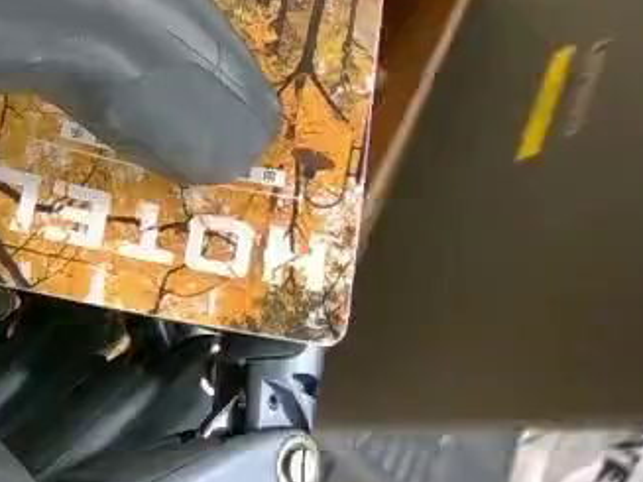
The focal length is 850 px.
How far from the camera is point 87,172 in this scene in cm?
12.1

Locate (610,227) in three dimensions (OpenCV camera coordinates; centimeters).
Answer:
(11.6, -0.5, 35.7)

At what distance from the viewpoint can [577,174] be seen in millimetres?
397

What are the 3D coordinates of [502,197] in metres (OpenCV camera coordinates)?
(0.088, -0.021, 0.429)

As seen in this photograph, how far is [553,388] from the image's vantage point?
1.079 ft

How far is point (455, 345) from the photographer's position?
15.29 inches

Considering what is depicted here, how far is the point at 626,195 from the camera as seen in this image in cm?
36.3

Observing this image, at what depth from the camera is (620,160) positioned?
0.378 metres

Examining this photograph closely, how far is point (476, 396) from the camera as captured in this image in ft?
1.172

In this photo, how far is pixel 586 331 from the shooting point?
0.333 metres

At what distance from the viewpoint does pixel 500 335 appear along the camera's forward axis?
0.368 meters

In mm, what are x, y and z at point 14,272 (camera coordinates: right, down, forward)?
(-43, 4, 115)
